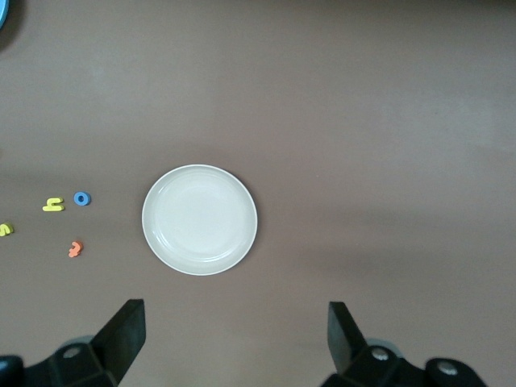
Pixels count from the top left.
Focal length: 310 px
Tell me the width of the empty beige plate @ column 199, row 219 in the real world. I need it in millimetres. Digits only. Answer: 200
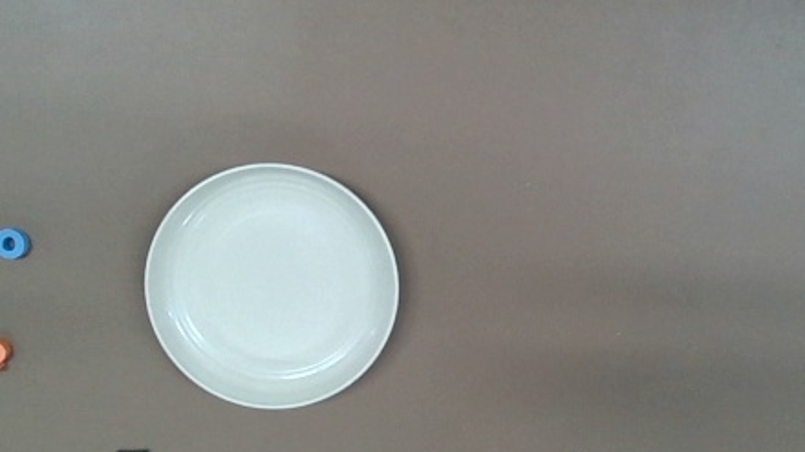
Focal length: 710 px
Tell me the width of the beige plate @ column 273, row 286 in the real world. I need it in millimetres. Digits only. Answer: 200
